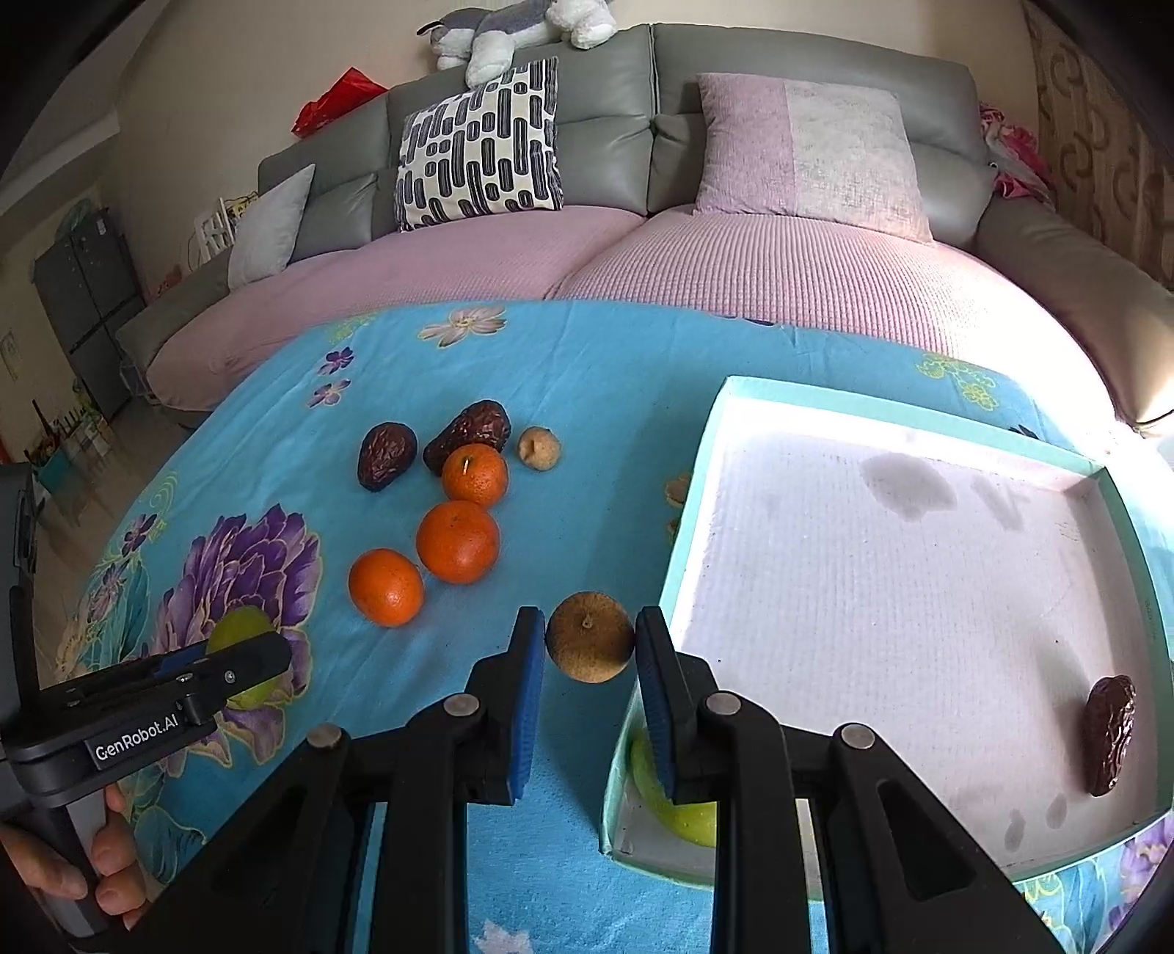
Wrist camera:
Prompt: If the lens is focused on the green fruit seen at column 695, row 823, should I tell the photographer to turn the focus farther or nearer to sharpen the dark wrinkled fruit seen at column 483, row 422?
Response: farther

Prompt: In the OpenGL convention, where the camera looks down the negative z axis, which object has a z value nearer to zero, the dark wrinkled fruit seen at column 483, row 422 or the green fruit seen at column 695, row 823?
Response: the green fruit

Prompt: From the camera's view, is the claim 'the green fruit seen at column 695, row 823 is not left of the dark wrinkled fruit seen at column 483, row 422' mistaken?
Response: no

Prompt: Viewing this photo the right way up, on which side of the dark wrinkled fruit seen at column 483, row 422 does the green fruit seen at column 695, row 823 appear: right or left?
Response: right

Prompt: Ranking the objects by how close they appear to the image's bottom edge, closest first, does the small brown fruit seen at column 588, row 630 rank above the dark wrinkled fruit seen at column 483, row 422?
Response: yes

